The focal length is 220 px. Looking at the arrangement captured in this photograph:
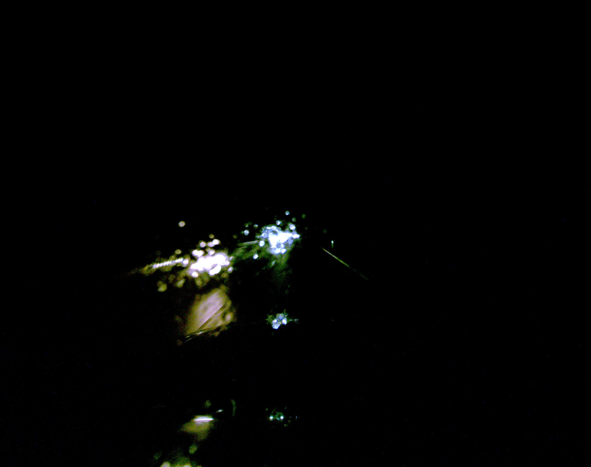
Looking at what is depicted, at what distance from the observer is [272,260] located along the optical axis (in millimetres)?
12731

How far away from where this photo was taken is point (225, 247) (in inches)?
352

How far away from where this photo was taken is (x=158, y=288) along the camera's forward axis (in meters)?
6.59

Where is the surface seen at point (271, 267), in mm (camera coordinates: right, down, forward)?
(-1278, 1575, 10080)

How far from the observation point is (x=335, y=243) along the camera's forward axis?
2370 cm

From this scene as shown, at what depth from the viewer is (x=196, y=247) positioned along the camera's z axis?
8.02m

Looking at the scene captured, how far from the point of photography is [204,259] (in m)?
7.99

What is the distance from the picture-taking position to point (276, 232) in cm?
3447

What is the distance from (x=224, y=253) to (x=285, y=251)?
11081mm

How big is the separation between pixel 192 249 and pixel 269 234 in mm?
26053

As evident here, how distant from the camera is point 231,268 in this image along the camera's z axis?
9.05 meters

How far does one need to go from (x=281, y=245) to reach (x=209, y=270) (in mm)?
26332

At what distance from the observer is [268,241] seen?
34065 millimetres

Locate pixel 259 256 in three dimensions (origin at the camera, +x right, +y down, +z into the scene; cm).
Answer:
(-281, 168, 1549)

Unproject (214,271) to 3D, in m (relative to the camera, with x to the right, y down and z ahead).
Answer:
(-3.08, 1.39, 8.04)
